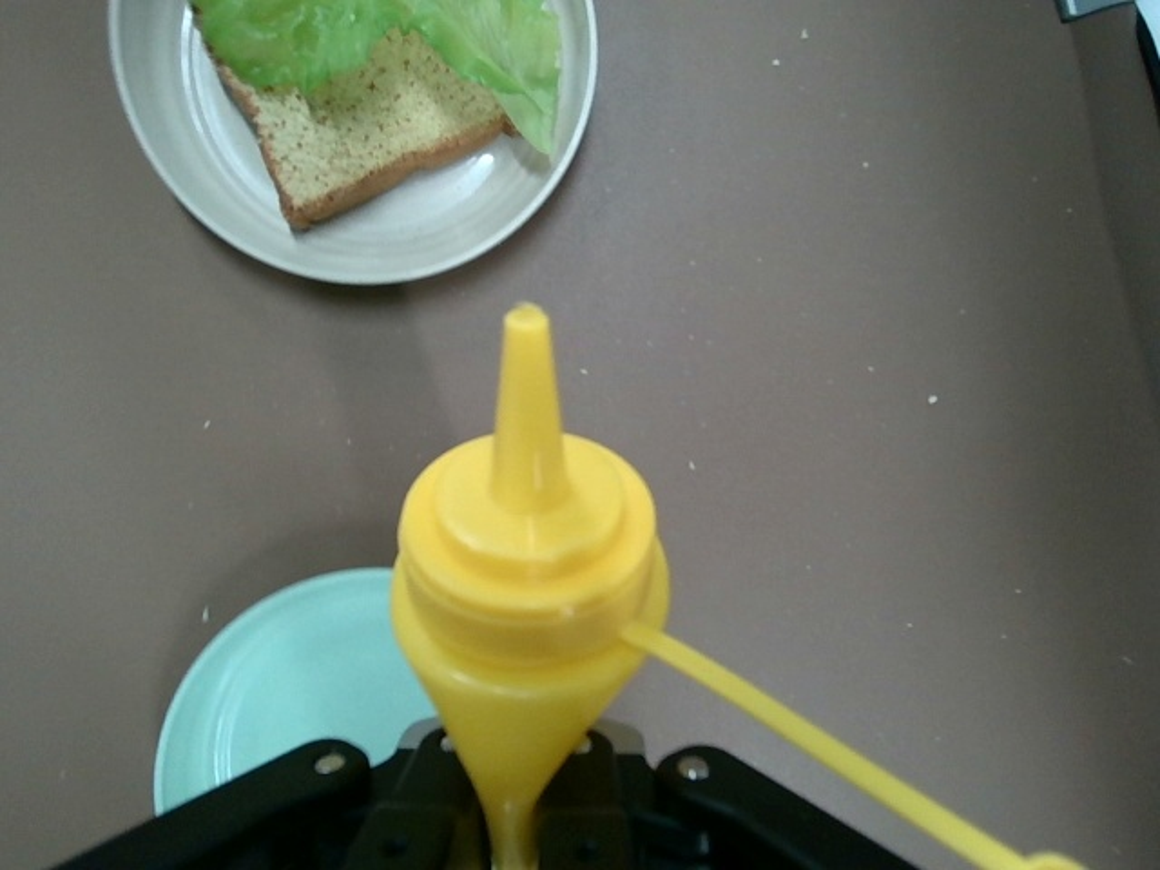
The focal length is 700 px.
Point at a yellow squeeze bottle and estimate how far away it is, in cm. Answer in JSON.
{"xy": [530, 548], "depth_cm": 9.7}
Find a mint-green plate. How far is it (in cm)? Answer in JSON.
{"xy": [309, 669], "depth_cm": 32.2}
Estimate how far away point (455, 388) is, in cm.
32.9
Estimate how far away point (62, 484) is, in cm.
31.7
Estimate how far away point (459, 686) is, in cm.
9.9
